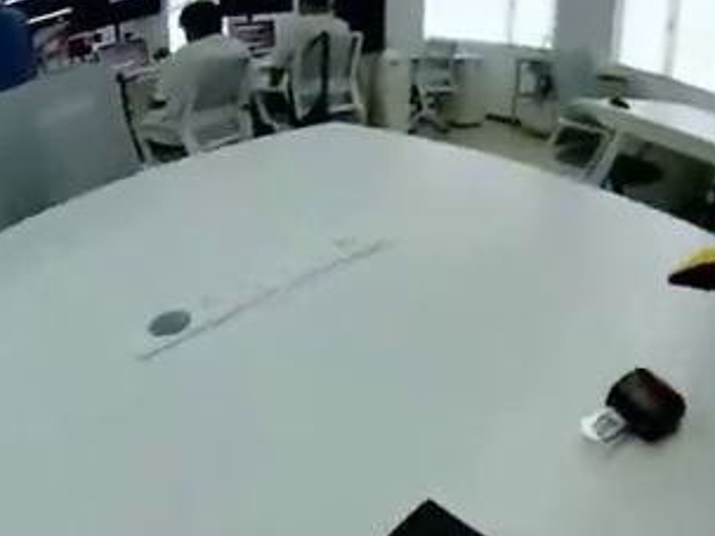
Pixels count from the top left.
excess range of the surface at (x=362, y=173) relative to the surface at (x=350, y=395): 45 cm.
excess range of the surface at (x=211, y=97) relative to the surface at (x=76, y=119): 149 cm.
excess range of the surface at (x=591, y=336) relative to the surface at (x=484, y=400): 6 cm.
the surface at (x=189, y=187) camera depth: 78 cm.
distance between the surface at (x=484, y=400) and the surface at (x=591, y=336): 14 cm.
